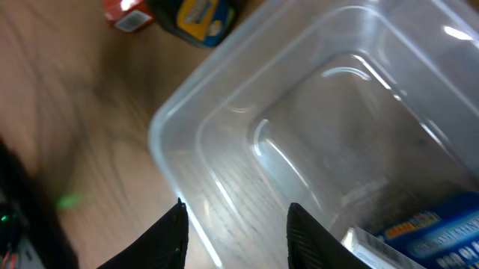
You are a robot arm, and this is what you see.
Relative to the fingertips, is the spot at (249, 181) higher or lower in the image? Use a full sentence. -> In the image, the spot at (249, 181) appears higher than the fingertips.
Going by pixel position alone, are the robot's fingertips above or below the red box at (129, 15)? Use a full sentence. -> The robot's fingertips appear below the red box at (129, 15) in the picture.
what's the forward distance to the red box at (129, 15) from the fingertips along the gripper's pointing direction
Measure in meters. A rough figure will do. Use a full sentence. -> Looking down the gripper's axis, the fingertips are behind the red box at (129, 15) by 0.18 meters.
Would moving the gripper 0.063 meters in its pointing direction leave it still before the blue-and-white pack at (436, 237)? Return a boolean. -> False
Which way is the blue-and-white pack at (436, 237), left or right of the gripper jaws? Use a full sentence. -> The side of the gripper that the blue-and-white pack at (436, 237) is on is the right.
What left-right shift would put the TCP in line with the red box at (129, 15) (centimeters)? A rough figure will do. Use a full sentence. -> The lateral move that lines the hand up with the red box at (129, 15) is 11 centimeters to the left.
